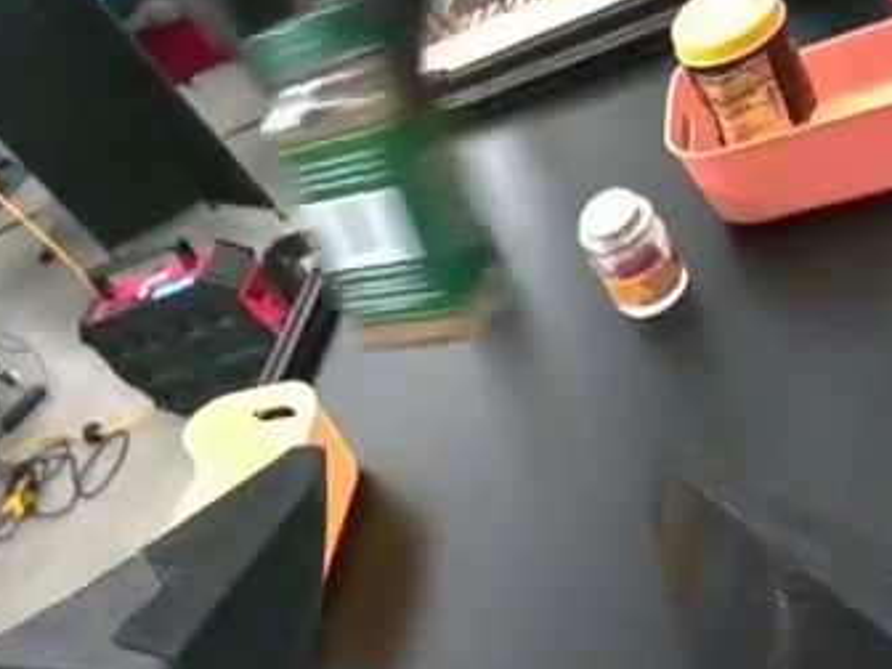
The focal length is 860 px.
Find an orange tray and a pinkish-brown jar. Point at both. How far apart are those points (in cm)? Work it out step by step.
Orange tray: pixel (885, 70), depth ~ 44.9 cm
Pinkish-brown jar: pixel (625, 256), depth ~ 43.1 cm
Offset in the image plane ~ 17.3 cm
Depth offset = 44.9 - 43.1 = 1.8 cm
Total distance = sqrt(offset in the image plane**2 + depth offset**2) = sqrt(17.3**2 + 1.8**2) = 17.4 cm
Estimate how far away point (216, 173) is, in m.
3.010
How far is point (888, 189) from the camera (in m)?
0.413
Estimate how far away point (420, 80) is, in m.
0.249
